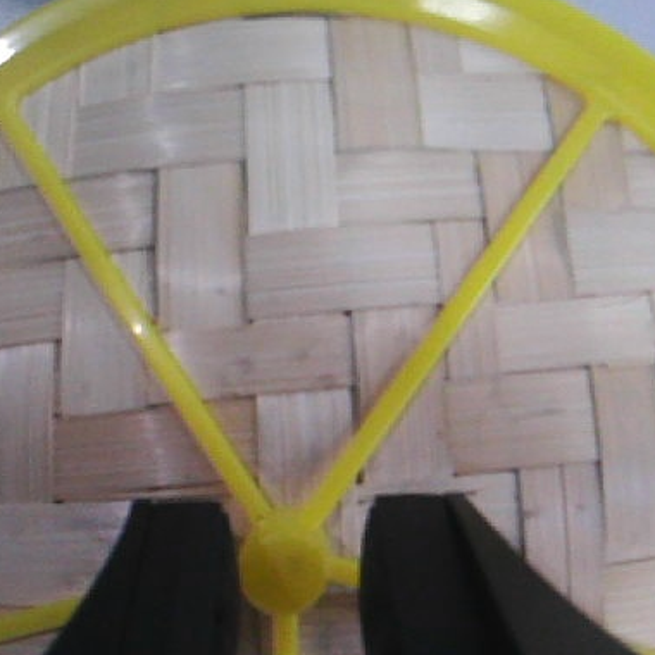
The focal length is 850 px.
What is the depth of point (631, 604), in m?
0.146
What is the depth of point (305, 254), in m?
0.148
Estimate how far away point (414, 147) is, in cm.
15.3
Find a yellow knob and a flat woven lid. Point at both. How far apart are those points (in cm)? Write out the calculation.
Yellow knob: pixel (288, 562), depth ≈ 13.2 cm
Flat woven lid: pixel (309, 266), depth ≈ 14.8 cm
Difference in the image plane ≈ 4.7 cm
Depth difference = 14.8 - 13.2 = 1.6 cm
Distance = √(difference in the image plane² + depth difference²) = √(4.7² + 1.6²) = 5.0 cm
